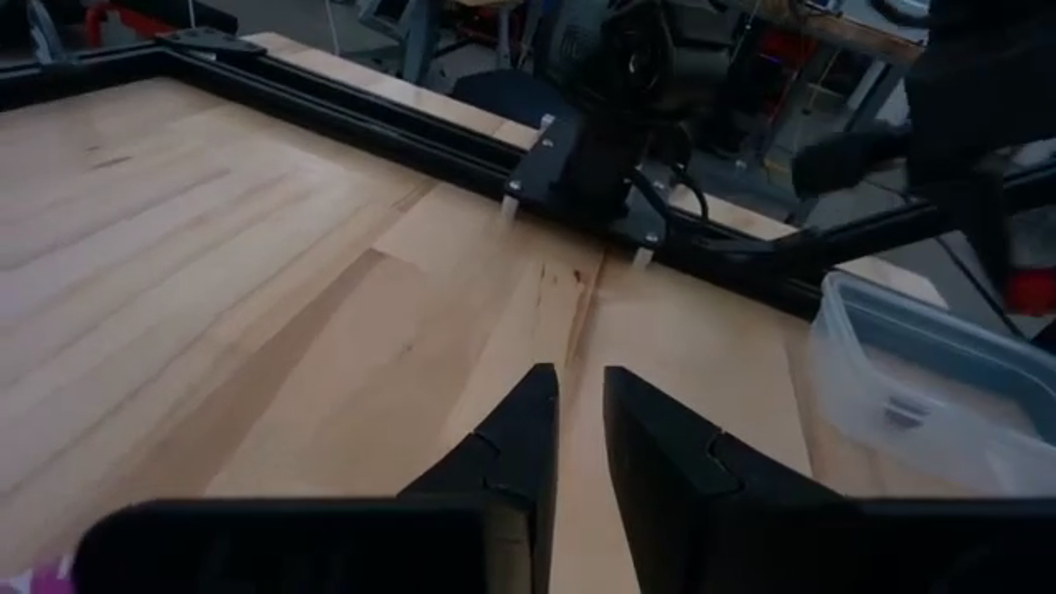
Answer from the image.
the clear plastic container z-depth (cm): 37.1
